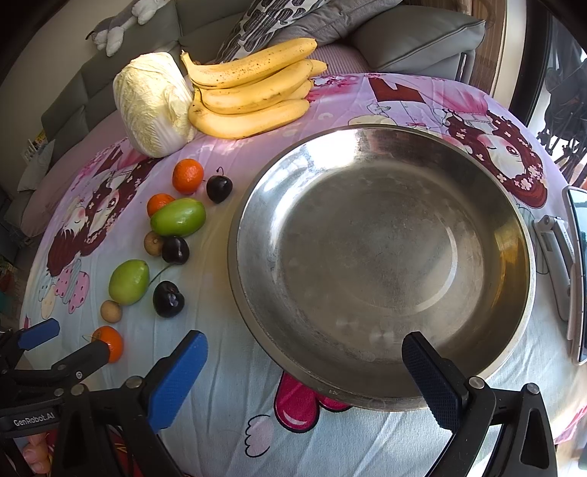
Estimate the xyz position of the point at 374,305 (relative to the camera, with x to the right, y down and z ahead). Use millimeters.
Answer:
(55, 45, 149)

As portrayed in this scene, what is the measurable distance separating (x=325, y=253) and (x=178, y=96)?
0.261m

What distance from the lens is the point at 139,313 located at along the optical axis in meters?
0.181

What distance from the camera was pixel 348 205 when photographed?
19.8 cm

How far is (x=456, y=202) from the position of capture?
17.6 centimetres

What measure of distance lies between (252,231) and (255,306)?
0.059 metres

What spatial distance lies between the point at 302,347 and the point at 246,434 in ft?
0.242

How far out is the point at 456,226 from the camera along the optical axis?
0.165 meters

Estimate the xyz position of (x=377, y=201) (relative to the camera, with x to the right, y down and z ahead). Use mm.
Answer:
(73, -34, 195)

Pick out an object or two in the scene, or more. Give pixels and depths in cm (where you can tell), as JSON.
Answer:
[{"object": "phone", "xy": [585, 273]}, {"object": "steel bowl", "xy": [260, 284], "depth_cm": 15.6}]

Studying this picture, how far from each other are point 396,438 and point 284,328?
4.10 inches

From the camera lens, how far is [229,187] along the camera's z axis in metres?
0.229

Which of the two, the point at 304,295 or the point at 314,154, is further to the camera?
the point at 314,154

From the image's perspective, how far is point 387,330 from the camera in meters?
0.138

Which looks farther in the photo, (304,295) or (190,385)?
(304,295)

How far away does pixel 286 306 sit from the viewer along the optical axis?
156mm

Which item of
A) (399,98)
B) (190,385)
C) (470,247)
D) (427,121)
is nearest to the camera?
(190,385)

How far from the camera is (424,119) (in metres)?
0.247
